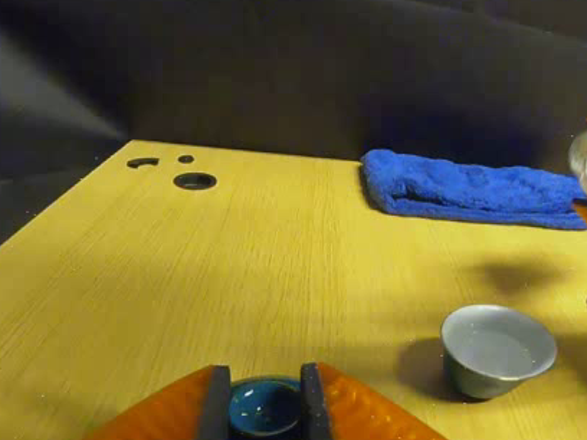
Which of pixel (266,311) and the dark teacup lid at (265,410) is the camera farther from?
Farther: pixel (266,311)

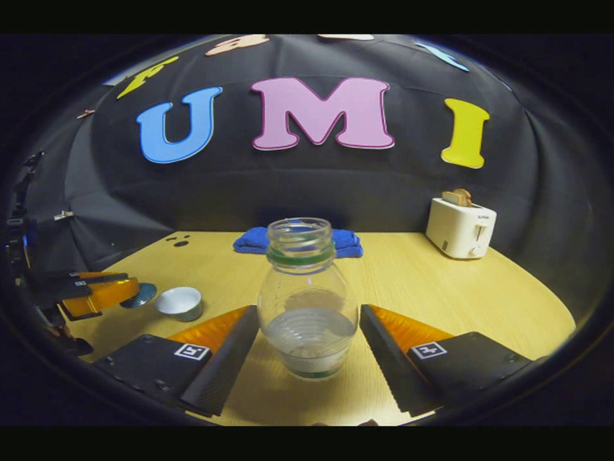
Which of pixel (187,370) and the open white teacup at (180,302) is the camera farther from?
Farther: the open white teacup at (180,302)

